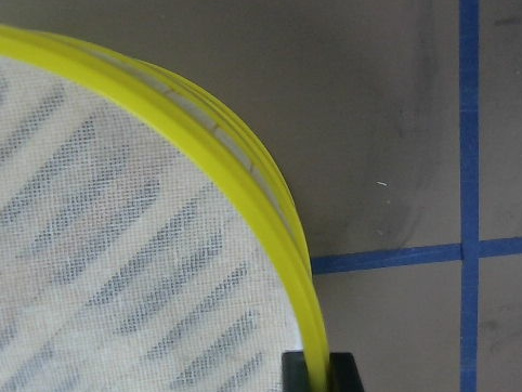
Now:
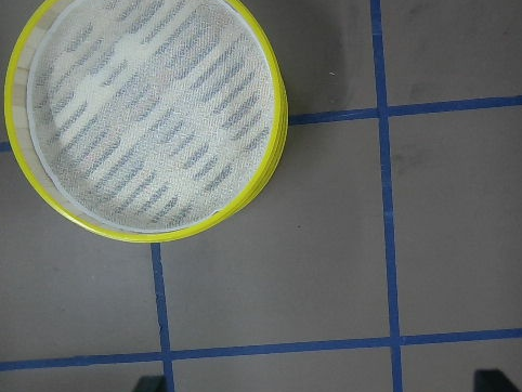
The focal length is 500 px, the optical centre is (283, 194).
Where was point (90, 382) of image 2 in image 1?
out of view
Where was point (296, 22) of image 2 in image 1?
[317, 86]
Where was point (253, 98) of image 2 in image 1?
[251, 315]
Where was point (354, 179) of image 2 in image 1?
[415, 361]
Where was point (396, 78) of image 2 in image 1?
[499, 191]
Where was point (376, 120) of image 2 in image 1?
[457, 264]
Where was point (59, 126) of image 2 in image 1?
out of view
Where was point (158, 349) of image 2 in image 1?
out of view
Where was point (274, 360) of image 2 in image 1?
out of view
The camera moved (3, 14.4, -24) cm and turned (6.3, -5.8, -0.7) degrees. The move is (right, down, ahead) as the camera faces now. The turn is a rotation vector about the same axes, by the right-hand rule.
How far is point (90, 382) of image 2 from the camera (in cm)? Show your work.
Match in image 1: out of view, so can't triangulate
Depth ≈ 54.5 cm
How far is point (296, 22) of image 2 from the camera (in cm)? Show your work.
Match in image 1: (317, 86)
Lens distortion: small
Corrected for the turn = (317, 86) rotated by (-6.3, 5.8, 0.7) degrees = (368, 142)
Disparity in y = 142 − 22 = 120 px
Pixels from centre = 142 − 194 = -52 px
Depth = (focal length × move down − pixels from centre × move ahead) ÷ disparity = (500 × 14.4 − (-52) × (-24)) ÷ 120 = (7200 − 1248) ÷ 120 = 5952 ÷ 120 = 49.6 cm
